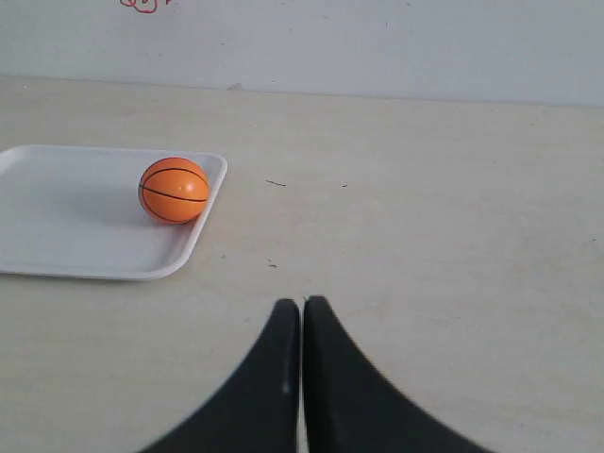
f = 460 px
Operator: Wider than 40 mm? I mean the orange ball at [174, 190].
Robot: Yes
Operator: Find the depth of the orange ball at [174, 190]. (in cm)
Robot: ~39.2 cm
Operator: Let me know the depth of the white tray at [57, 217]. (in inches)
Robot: ~17.3 in
